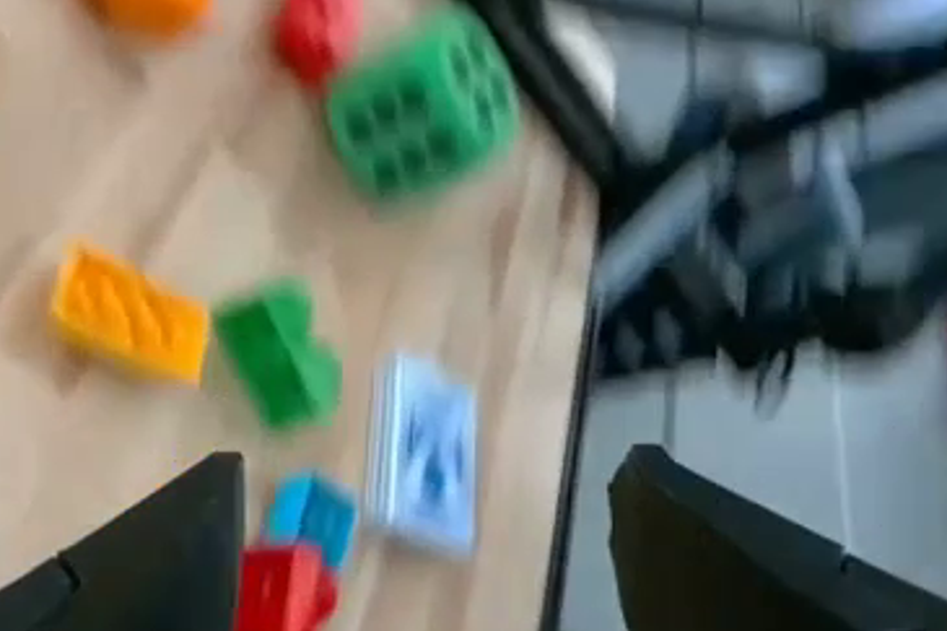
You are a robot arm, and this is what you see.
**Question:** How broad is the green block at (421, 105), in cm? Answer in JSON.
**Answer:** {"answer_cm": 10.3}

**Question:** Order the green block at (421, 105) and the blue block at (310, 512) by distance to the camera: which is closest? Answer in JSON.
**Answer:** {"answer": "blue block"}

